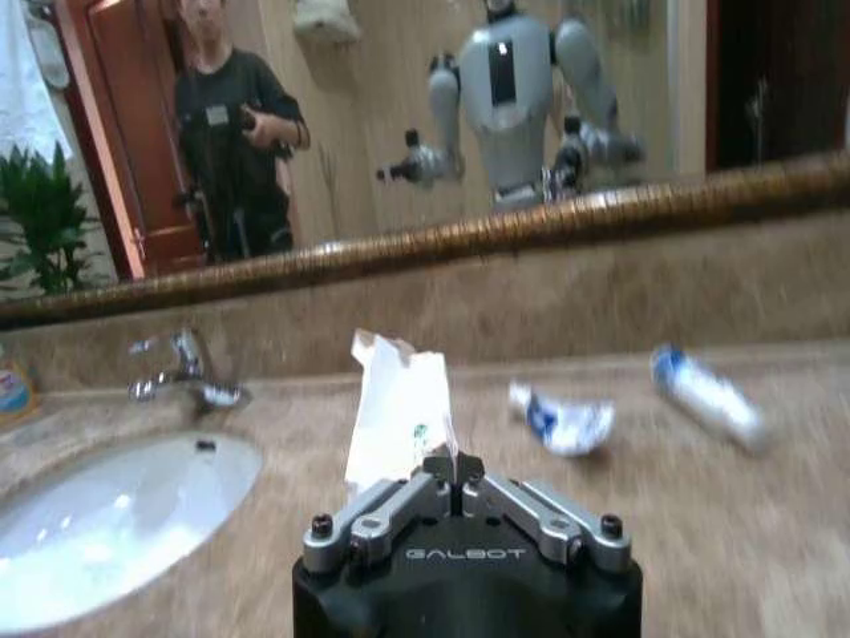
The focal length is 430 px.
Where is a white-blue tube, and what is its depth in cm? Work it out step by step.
Position in the image: (567, 428)
Endpoints: (551, 450), (562, 402)
Size in the image = sqrt((562 - 551)^2 + (450 - 402)^2) = 49 px
Actual size ≈ 5.5 cm
Depth = focal length * actual size / size in the image = 430 * 5.5 / 49 = 48.3 cm
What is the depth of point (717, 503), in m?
0.381
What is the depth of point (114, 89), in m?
2.210
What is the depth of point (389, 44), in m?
2.735
